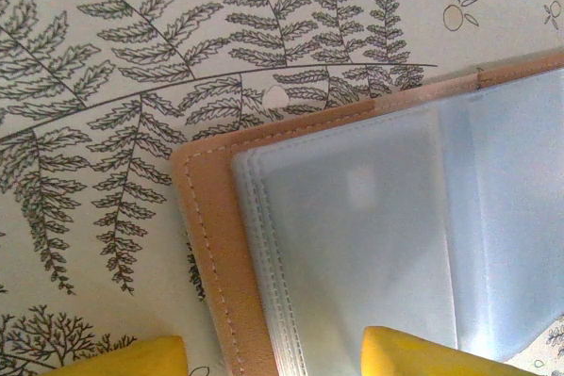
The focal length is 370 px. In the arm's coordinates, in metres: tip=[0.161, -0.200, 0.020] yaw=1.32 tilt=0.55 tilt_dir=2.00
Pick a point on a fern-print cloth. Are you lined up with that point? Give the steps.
Fern-print cloth: pixel (87, 81)
Spot straight below the gripper: (270, 345)
Offset right in the picture ~ -0.038 m
Offset up in the picture ~ 0.065 m
Picture right, in the arm's axes = (cos(yaw), sin(yaw)) = (cos(1.32), sin(1.32)) = (0.248, 0.969)
Picture up, in the arm's axes = (-sin(yaw), cos(yaw)) = (-0.969, 0.248)
Move = offset right * picture right + offset up * picture up = -0.038 * (0.248, 0.969) + 0.065 * (-0.969, 0.248) = (-0.072, -0.021) m
New position = tip + move = (0.161, -0.200) + (-0.072, -0.021) = (0.089, -0.221) m
Distance to move = sqrt((-0.072)**2 + (-0.021)**2) = 0.075 m
Lined up (within 0.02 m)? 0.075 >= 0.02, so no
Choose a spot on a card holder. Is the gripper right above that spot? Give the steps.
Card holder: pixel (411, 220)
Spot straight below the gripper: (270, 345)
Offset right in the picture ~ 0.044 m
Offset up in the picture ~ 0.031 m
Picture right, in the arm's axes = (cos(yaw), sin(yaw)) = (cos(1.32), sin(1.32)) = (0.248, 0.969)
Picture up, in the arm's axes = (-sin(yaw), cos(yaw)) = (-0.969, 0.248)
Move = offset right * picture right + offset up * picture up = 0.044 * (0.248, 0.969) + 0.031 * (-0.969, 0.248) = (-0.019, 0.050) m
New position = tip + move = (0.161, -0.200) + (-0.019, 0.050) = (0.142, -0.150) m
Distance to move = sqrt((-0.019)**2 + 0.050**2) = 0.053 m
Lined up (within 0.02 m)? 0.053 >= 0.02, so no
